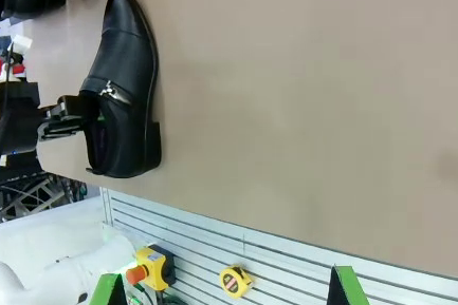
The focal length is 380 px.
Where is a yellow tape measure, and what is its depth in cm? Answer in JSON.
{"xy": [236, 280], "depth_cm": 67.9}
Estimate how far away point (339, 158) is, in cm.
35.8
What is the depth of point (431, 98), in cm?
28.3
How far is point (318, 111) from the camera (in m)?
0.363
